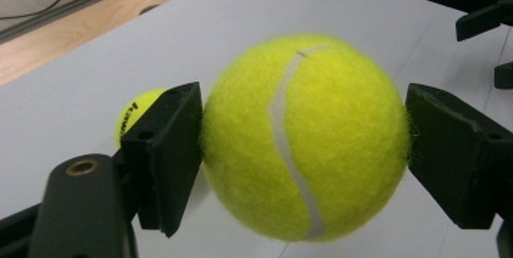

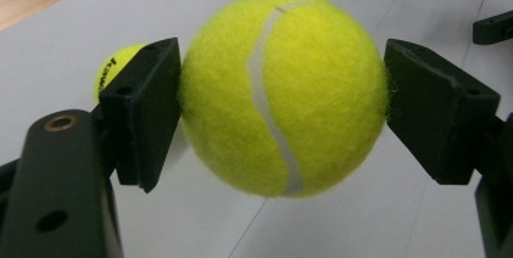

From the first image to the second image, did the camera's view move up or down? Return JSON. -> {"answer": "down"}
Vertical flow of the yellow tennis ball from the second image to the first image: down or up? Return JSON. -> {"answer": "down"}
